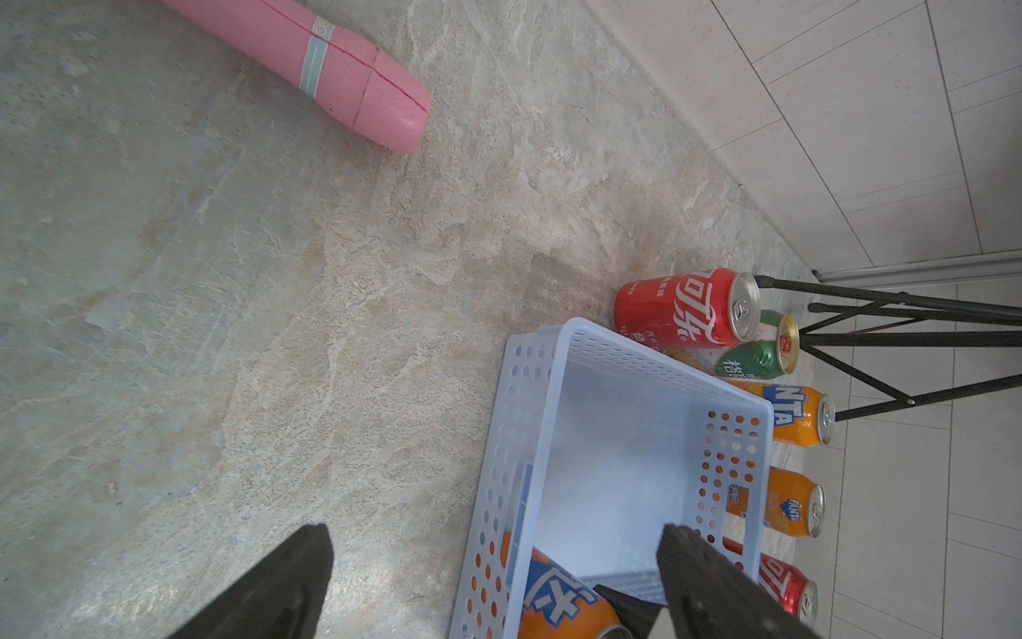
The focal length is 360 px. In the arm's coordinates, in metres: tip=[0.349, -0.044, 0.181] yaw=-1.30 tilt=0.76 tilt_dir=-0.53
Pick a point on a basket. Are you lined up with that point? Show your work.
Basket: at (619, 431)
Where the gripper would land if lowered vertically: (352, 427)
Gap right in the picture ≈ 0.260 m
Gap up in the picture ≈ -0.034 m
Picture right, in the arm's axes = (cos(yaw), sin(yaw)) = (cos(-1.30), sin(-1.30)) = (0.267, -0.964)
Picture up, in the arm's axes = (-sin(yaw), cos(yaw)) = (0.964, 0.267)
Move = gap right × picture right + gap up × picture up = 0.260 × (0.267, -0.964) + (-0.034) × (0.964, 0.267) = (0.037, -0.260) m
Goal = tip + move = (0.349, -0.044) + (0.037, -0.260) = (0.386, -0.304) m
Length of the move = √(0.037² + (-0.260)²) = 0.263 m
Lined up (within 0.02 m)? 0.263 ≥ 0.02, so no
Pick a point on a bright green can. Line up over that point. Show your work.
Bright green can: at (764, 358)
Where the gripper would land if lowered vertically: (352, 427)
Gap right in the picture ≈ 0.334 m
Gap up in the picture ≈ 0.037 m
Picture right, in the arm's axes = (cos(yaw), sin(yaw)) = (cos(-1.30), sin(-1.30)) = (0.267, -0.964)
Picture up, in the arm's axes = (-sin(yaw), cos(yaw)) = (0.964, 0.267)
Move = gap right × picture right + gap up × picture up = 0.334 × (0.267, -0.964) + 0.037 × (0.964, 0.267) = (0.125, -0.312) m
Goal = tip + move = (0.349, -0.044) + (0.125, -0.312) = (0.474, -0.356) m
Length of the move = √(0.125² + (-0.312)²) = 0.336 m
Lined up already (within 0.02 m)? 0.336 ≥ 0.02, so no
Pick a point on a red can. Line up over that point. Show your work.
Red can: at (697, 309)
Where the gripper would land if lowered vertically: (352, 427)
Gap right in the picture ≈ 0.244 m
Gap up in the picture ≈ 0.075 m
Picture right, in the arm's axes = (cos(yaw), sin(yaw)) = (cos(-1.30), sin(-1.30)) = (0.267, -0.964)
Picture up, in the arm's axes = (-sin(yaw), cos(yaw)) = (0.964, 0.267)
Move = gap right × picture right + gap up × picture up = 0.244 × (0.267, -0.964) + 0.075 × (0.964, 0.267) = (0.137, -0.215) m
Goal = tip + move = (0.349, -0.044) + (0.137, -0.215) = (0.486, -0.259) m
Length of the move = √(0.137² + (-0.215)²) = 0.255 m
Lined up already (within 0.02 m)? 0.255 ≥ 0.02, so no
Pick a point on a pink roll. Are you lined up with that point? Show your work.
Pink roll: at (328, 60)
Where the gripper would land if lowered vertically: (352, 427)
Gap right in the picture ≈ -0.023 m
Gap up in the picture ≈ 0.191 m
Picture right, in the arm's axes = (cos(yaw), sin(yaw)) = (cos(-1.30), sin(-1.30)) = (0.267, -0.964)
Picture up, in the arm's axes = (-sin(yaw), cos(yaw)) = (0.964, 0.267)
Move = gap right × picture right + gap up × picture up = -0.023 × (0.267, -0.964) + 0.191 × (0.964, 0.267) = (0.178, 0.073) m
Goal = tip + move = (0.349, -0.044) + (0.178, 0.073) = (0.527, 0.029) m
Length of the move = √(0.178² + 0.073²) = 0.192 m
Lined up (within 0.02 m)? 0.192 ≥ 0.02, so no
